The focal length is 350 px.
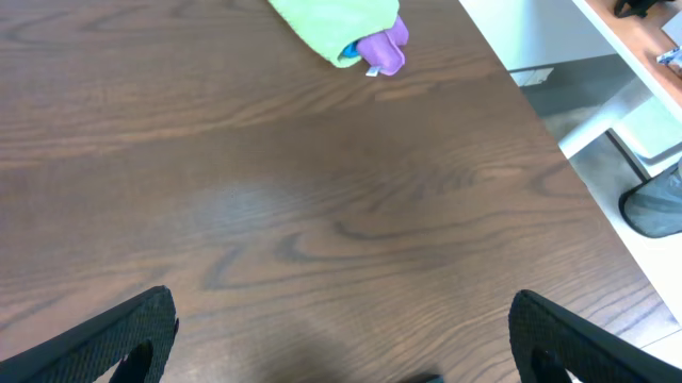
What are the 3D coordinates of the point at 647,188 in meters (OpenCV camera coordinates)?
(1.119, -0.003, 1.237)

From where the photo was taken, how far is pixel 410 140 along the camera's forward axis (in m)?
0.536

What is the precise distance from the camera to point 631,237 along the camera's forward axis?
1.299m

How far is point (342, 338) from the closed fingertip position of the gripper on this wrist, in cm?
33.6

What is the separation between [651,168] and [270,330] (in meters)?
1.604

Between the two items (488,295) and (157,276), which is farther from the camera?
(488,295)

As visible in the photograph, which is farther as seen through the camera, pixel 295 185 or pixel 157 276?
pixel 295 185

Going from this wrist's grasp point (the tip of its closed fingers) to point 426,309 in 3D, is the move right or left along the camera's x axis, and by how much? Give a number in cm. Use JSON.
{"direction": "right", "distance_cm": 11.1}

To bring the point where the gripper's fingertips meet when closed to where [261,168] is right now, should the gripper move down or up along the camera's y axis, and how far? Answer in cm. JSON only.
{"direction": "up", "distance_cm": 6.4}

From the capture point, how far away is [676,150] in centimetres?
124.9

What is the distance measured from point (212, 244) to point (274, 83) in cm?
27.2

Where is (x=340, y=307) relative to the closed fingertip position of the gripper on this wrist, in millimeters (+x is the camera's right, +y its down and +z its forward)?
(4, 107, 321)

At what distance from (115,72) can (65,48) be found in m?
0.092

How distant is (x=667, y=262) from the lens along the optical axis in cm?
127.7

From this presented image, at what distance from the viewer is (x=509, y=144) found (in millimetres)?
561

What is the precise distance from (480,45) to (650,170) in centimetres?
116.4

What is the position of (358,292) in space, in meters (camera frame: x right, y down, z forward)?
(0.026, 0.126, 0.426)

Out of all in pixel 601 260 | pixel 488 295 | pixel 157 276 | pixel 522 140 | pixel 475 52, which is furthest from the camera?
pixel 475 52

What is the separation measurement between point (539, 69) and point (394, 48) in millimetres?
1132

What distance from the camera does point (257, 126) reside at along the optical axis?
1.674 feet

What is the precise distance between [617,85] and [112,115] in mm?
2066

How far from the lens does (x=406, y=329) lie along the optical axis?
1.360 feet

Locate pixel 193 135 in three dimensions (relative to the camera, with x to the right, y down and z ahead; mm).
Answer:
(-204, -77, 489)

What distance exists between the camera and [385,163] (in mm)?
512

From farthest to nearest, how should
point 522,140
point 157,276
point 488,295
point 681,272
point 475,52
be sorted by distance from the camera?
1. point 681,272
2. point 475,52
3. point 522,140
4. point 488,295
5. point 157,276

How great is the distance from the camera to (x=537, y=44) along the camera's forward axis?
123.6cm
